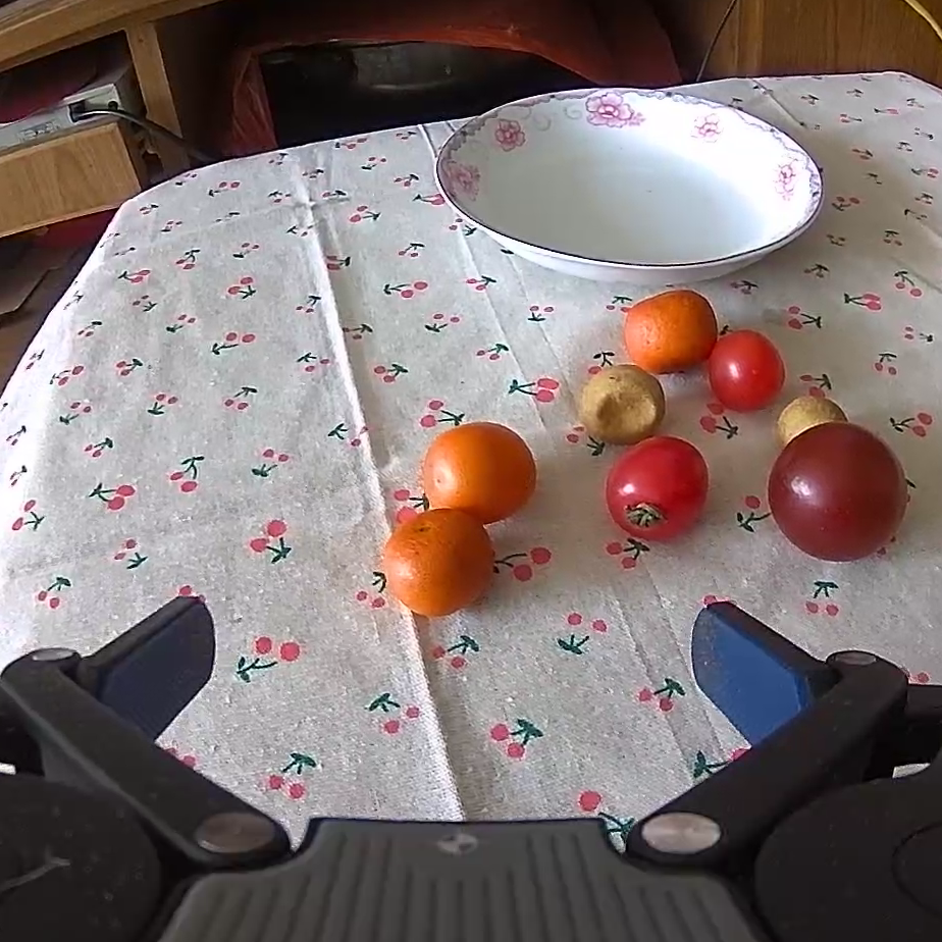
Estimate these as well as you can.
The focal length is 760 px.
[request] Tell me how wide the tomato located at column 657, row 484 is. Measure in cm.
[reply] 3.0
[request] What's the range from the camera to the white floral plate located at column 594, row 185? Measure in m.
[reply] 0.357
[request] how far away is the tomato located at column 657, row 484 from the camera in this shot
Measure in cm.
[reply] 20.6
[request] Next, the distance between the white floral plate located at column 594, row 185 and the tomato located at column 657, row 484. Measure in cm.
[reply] 20.4
